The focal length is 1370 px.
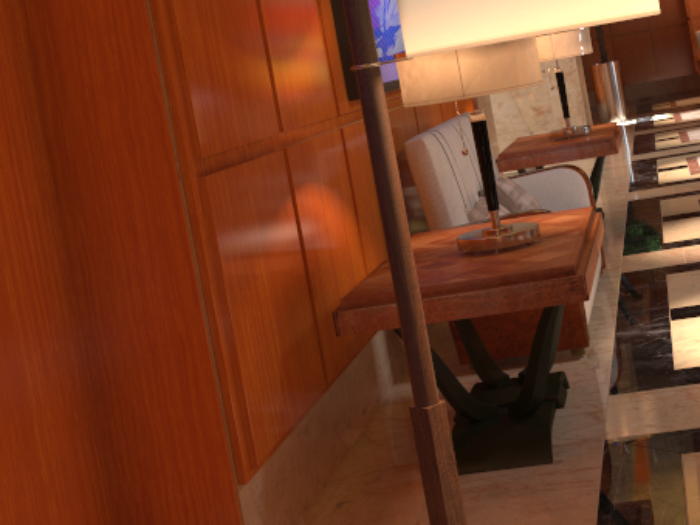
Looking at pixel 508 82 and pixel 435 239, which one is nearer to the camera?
pixel 508 82

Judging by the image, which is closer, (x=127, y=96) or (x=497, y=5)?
(x=497, y=5)

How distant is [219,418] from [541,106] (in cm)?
1232

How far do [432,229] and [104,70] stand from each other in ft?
7.28

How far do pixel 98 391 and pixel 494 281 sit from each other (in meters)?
1.11

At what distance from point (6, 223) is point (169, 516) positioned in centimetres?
88

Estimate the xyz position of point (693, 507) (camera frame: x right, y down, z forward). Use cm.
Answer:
(87, 62, 353)

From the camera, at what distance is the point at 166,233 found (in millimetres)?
3473

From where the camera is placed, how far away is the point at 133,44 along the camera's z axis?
3408mm

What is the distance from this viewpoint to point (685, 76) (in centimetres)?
2170

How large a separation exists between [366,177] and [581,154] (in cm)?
288

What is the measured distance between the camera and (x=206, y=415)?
11.6 feet

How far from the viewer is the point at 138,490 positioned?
361cm

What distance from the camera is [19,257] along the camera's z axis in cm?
330

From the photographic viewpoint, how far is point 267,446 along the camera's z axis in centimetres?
370

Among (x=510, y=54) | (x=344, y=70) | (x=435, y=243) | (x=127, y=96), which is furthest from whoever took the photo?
(x=344, y=70)

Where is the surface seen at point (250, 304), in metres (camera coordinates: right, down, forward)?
(-0.26, 0.11, 3.72)

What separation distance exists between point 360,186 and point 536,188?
1.91 m

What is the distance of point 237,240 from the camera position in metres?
3.69

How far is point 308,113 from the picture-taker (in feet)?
15.1

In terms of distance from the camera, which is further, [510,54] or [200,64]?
[510,54]

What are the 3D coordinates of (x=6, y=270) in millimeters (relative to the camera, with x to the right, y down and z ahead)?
(-786, 13, 3230)

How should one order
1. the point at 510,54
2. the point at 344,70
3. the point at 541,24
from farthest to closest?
the point at 344,70
the point at 510,54
the point at 541,24
